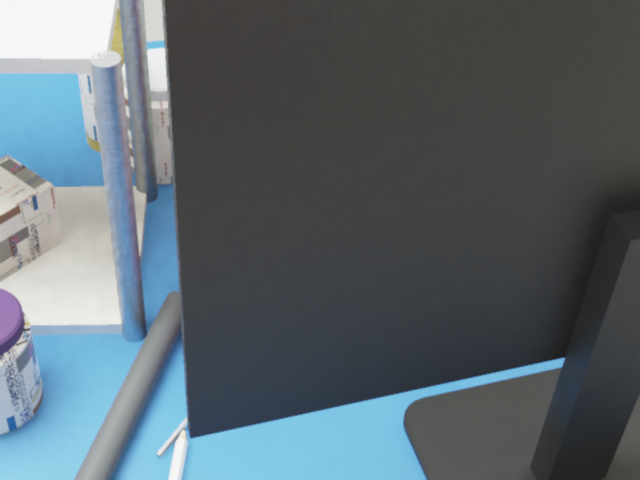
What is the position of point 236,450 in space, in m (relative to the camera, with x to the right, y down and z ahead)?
(-0.068, 0.171, 0.836)

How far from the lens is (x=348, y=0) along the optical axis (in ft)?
1.584

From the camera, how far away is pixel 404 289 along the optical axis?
0.635 m

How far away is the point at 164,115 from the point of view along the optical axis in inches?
39.88

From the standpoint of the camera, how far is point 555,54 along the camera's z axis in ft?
1.784

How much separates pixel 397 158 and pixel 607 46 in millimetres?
127

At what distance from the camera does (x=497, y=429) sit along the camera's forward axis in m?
0.852

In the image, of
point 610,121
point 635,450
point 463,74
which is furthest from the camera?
point 635,450

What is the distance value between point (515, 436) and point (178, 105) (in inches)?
18.88

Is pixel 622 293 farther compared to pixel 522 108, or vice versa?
pixel 622 293

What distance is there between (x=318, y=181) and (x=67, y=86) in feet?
2.390

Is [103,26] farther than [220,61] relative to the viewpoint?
Yes

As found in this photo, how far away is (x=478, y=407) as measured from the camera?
2.850 feet

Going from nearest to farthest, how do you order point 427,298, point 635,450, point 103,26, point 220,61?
point 220,61 < point 427,298 < point 103,26 < point 635,450

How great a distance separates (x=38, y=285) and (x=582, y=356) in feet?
1.642

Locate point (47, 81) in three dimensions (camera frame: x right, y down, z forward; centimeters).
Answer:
(-32.1, -18.7, 120.8)

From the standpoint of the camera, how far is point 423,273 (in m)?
0.630

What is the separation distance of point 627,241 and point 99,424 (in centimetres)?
45.6

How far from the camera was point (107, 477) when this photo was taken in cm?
79.2

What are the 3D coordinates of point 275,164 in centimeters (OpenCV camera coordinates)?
(-2.3, -3.9, 53.6)

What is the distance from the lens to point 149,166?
40.42 inches

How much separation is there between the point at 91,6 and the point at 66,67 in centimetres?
7.4
